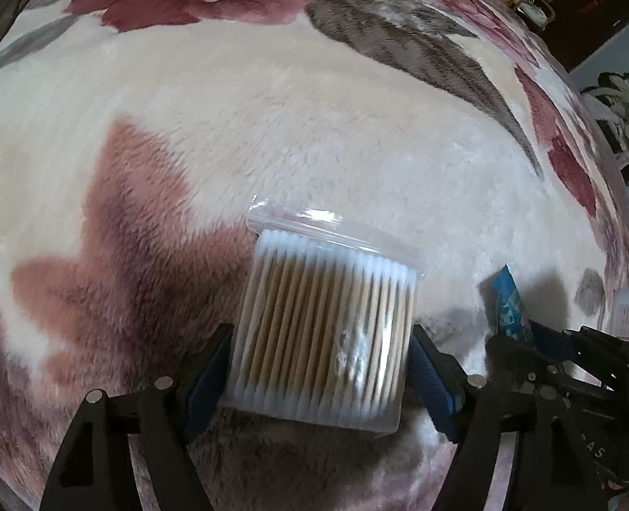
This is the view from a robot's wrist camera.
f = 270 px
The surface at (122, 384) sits 87 millimetres from the camera.
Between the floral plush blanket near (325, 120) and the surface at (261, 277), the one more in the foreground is the surface at (261, 277).
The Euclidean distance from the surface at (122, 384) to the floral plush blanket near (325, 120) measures 162 millimetres.
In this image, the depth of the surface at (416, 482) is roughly 102 millimetres.
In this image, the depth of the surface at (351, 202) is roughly 128 millimetres.
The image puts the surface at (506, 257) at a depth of 145 millimetres.
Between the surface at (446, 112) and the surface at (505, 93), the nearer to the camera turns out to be the surface at (446, 112).
